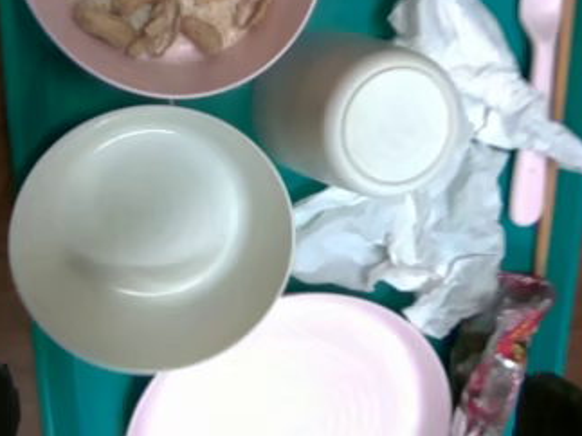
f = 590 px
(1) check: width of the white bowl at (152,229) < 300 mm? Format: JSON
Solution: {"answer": true}
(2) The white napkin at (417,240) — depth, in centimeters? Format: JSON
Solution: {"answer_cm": 30.9}
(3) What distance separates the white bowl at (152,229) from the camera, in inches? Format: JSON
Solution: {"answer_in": 11.4}
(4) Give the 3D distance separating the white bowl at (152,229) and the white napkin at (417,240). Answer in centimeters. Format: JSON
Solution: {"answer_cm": 13.7}
